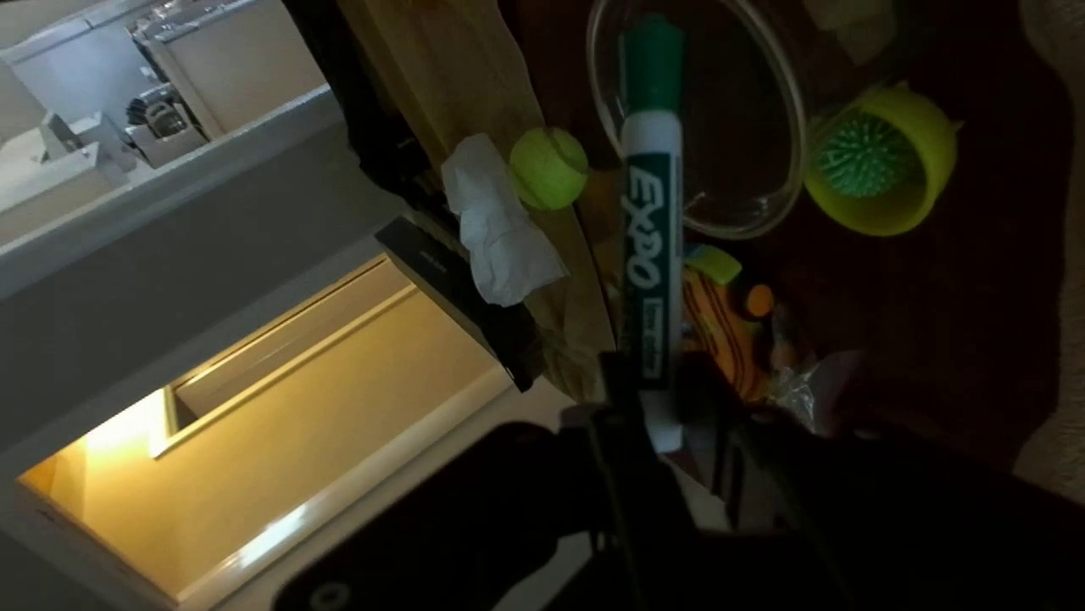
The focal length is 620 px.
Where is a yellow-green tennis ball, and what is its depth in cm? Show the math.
Location: (548, 159)
Edge pixels: (548, 127), (548, 209)
Size in pixels = 209 - 127 = 82 px
Real size ≈ 6.1 cm
Distance from the camera = focal length * real size / size in pixels = 620 * 6.1 / 82 = 46.1 cm
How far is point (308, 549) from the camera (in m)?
2.395
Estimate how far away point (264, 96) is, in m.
2.722
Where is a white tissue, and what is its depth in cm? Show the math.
Location: (518, 266)
Edge pixels: (450, 156), (529, 292)
Size in pixels = sqrt((529 - 450)^2 + (292 - 156)^2) = 157 px
Real size ≈ 16.0 cm
Distance from the camera = focal length * real size / size in pixels = 620 * 16.0 / 157 = 63.2 cm
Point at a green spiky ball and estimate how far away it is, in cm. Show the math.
Location: (868, 159)
Edge pixels: (843, 121), (886, 192)
Size in pixels = sqrt((886 - 843)^2 + (192 - 121)^2) = 83 px
Real size ≈ 3.5 cm
Distance from the camera = focal length * real size / size in pixels = 620 * 3.5 / 83 = 26.1 cm
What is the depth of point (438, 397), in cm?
299.0
